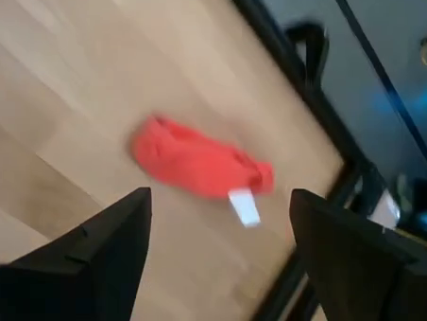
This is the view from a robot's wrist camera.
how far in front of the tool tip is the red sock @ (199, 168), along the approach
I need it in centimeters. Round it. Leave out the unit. 17
